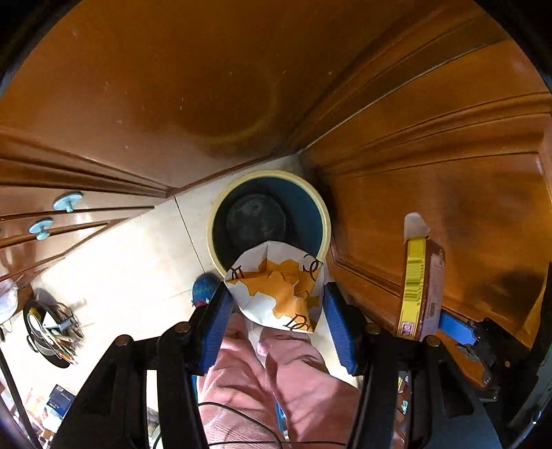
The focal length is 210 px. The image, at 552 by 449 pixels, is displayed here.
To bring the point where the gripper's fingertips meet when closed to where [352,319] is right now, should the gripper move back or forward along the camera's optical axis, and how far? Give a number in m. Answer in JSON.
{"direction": "back", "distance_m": 0.047}

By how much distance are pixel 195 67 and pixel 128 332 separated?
2.779 feet

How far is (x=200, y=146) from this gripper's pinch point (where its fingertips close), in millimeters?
180

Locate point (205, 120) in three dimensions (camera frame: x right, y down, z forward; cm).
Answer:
(-5.6, -9.2, 15.0)

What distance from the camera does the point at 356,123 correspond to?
28.6cm

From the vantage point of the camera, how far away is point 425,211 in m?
0.224

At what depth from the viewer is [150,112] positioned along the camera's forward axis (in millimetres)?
97

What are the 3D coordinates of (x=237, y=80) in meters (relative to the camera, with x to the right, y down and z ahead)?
(-0.022, -0.092, 0.104)

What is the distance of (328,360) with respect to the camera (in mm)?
762

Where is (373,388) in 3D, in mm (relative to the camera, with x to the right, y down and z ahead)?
(30, 47, 46)

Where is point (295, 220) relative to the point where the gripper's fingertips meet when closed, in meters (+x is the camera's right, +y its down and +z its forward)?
(0.057, -0.066, 0.432)

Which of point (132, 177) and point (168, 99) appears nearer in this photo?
point (168, 99)

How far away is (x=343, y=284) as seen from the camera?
1.904 feet

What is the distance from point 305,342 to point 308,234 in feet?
1.047

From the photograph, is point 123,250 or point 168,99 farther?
point 123,250

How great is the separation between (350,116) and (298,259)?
278mm

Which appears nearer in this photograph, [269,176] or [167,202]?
[269,176]

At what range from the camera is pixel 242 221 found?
0.580 metres

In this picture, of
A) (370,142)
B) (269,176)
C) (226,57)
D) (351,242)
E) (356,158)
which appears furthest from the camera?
(351,242)

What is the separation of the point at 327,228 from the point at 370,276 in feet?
0.468

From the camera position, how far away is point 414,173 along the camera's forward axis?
0.725ft

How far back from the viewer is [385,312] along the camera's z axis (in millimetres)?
388

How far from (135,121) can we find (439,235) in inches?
12.84

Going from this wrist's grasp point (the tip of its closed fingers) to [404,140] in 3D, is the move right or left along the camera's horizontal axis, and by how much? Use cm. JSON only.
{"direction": "right", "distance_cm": 16.5}

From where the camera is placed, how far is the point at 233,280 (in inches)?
4.36

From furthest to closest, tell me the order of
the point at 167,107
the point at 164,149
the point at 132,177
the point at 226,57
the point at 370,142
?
the point at 370,142 → the point at 132,177 → the point at 164,149 → the point at 167,107 → the point at 226,57

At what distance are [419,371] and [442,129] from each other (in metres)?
0.226
